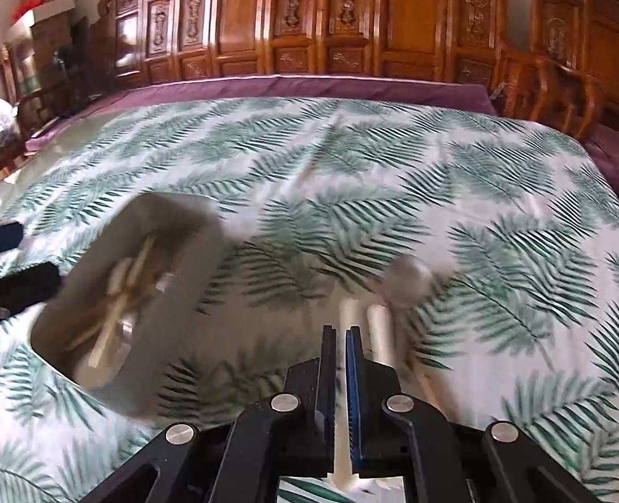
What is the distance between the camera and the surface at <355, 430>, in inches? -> Maybe 2.9 inches.
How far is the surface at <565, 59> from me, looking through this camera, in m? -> Depth: 0.816 meters.
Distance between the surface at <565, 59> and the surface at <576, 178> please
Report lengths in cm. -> Straight line: 90.0 centimeters.
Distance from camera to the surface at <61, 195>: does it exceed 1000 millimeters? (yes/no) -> no
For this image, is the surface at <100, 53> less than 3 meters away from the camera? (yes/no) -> yes
